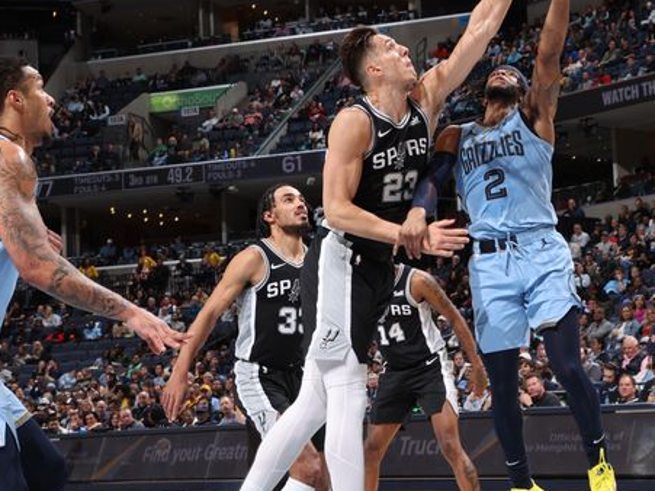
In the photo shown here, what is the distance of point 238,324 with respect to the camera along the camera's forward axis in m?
8.33

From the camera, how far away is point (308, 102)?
38263mm

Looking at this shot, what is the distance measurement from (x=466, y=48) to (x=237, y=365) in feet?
10.5

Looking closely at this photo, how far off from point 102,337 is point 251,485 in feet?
92.0

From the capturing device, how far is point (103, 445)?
21462 mm

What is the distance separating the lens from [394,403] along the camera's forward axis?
297 inches

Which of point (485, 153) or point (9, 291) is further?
point (485, 153)

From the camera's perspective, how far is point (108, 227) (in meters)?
45.5

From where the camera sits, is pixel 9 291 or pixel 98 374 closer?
pixel 9 291

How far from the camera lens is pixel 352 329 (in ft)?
18.2

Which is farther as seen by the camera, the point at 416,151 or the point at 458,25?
the point at 458,25

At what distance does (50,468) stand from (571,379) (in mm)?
3127

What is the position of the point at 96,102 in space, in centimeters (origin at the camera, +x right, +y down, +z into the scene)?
(-766, -476, 4263)

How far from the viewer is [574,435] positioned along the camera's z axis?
14.6 metres

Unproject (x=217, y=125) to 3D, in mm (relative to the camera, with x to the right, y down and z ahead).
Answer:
(-3422, -3722, 39705)

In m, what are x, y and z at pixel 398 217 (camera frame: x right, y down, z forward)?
(0.32, -0.13, 5.81)

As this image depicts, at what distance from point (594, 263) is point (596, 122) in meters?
8.86

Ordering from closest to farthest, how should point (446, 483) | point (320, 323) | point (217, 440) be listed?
point (320, 323), point (446, 483), point (217, 440)

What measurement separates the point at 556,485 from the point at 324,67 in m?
26.3

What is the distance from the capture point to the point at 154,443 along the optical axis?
2045 centimetres

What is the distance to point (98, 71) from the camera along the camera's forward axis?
45.0m

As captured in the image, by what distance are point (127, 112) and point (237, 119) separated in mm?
4654

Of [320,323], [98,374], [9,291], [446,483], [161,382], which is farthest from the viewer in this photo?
[98,374]
